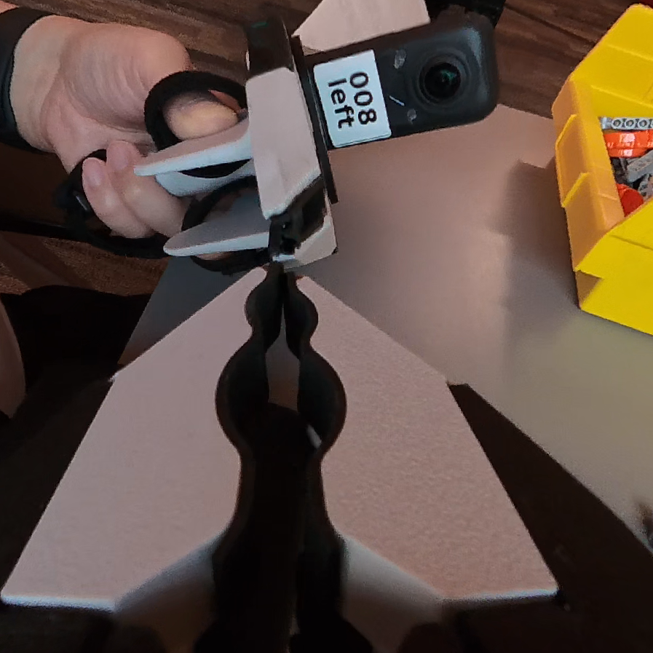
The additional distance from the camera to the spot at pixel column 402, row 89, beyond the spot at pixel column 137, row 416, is 17.9 cm.
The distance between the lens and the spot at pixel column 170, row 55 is 22.1 cm.
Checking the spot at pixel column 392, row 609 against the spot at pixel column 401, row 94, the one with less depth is the spot at pixel column 392, row 609.
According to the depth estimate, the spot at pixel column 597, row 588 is 6.8 cm from the camera.
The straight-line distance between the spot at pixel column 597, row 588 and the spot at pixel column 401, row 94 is 24.2 cm.
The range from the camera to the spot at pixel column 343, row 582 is 7.2 cm.
